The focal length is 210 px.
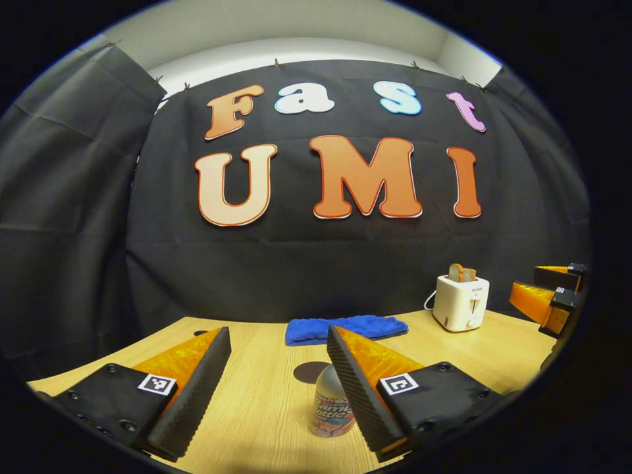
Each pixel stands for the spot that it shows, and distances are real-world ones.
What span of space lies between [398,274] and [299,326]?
0.365m

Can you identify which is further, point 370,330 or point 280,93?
point 280,93

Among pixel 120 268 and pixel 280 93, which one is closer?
pixel 120 268

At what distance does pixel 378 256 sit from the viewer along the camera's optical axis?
64.7 cm

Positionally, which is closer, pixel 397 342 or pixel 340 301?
pixel 397 342

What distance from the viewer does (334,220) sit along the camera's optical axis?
2.088 feet

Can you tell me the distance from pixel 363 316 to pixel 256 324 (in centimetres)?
35.0

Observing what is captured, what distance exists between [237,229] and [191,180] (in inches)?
11.46

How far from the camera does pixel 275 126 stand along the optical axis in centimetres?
66.0

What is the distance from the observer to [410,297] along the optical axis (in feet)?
2.182

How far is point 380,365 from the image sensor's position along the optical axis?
0.091m

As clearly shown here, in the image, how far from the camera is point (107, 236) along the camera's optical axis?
467mm

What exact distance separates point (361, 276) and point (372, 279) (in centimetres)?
4.1

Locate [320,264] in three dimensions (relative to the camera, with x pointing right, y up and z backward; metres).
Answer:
(0.015, -0.097, -0.641)

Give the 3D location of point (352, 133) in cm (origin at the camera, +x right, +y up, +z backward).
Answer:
(14.5, 40.5, -65.3)

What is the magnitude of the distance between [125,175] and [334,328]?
3.132 ft

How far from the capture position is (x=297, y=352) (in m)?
0.454

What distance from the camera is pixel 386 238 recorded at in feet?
2.124

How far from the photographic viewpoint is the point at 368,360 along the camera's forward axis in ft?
0.321

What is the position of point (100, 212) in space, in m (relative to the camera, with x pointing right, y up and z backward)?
(-0.742, 0.109, -0.440)

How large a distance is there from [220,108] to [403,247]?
3.088 ft
